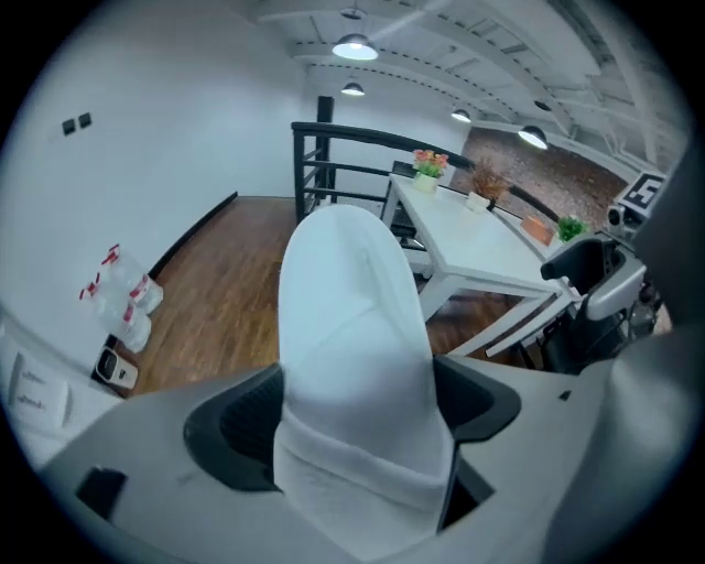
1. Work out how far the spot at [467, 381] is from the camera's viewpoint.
Approximately 6.3 cm.
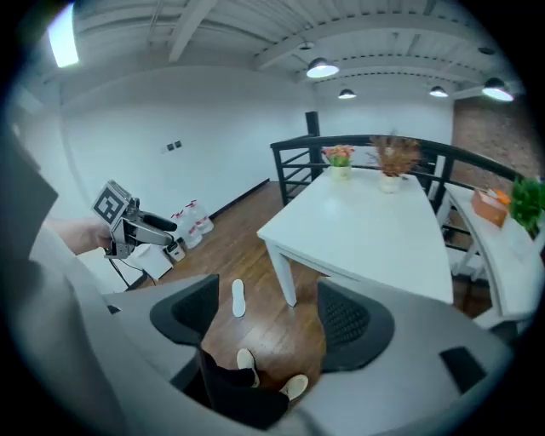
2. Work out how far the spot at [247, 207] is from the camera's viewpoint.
Approximately 261.1 cm.
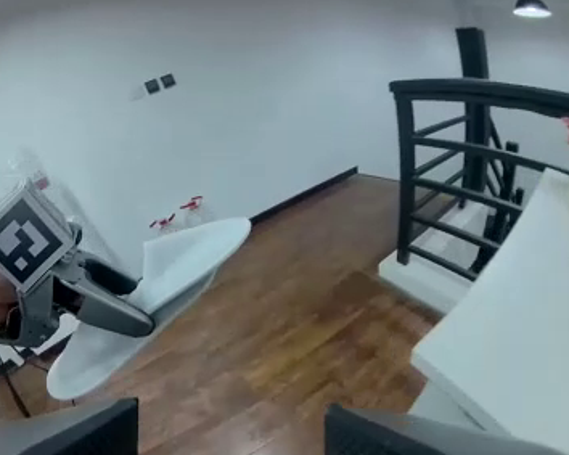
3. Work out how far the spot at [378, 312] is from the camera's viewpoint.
Approximately 130.2 cm.
